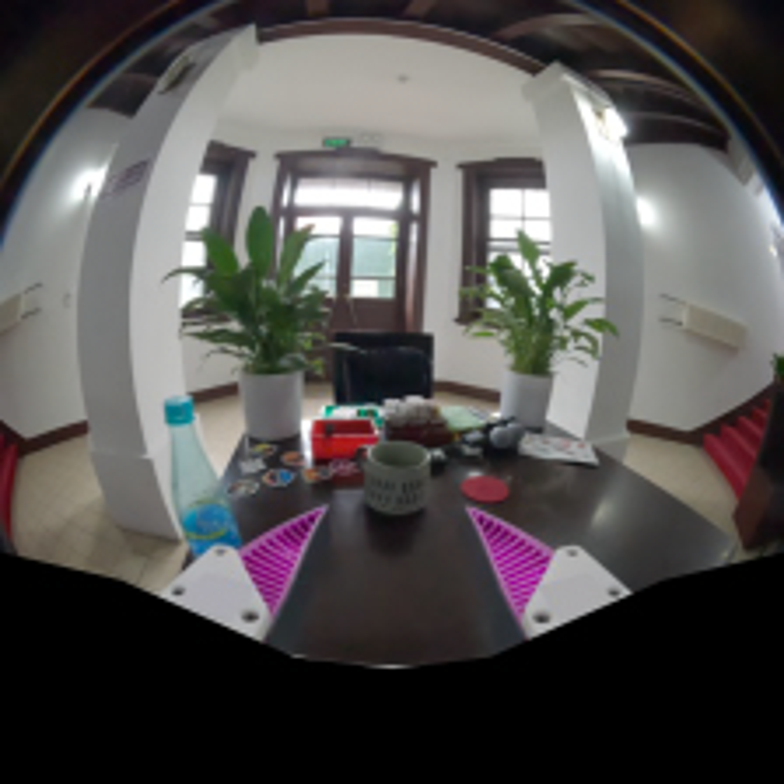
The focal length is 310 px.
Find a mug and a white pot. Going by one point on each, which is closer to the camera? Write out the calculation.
Mug: pixel (397, 470), depth ~ 41.5 cm
White pot: pixel (274, 404), depth ~ 65.3 cm
Comparison: 41.5 < 65.3
Closer to the camera: mug
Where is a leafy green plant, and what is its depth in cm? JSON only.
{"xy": [551, 337], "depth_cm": 74.7}
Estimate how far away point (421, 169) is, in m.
2.98
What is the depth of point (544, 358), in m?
0.80
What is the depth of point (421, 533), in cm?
40.5
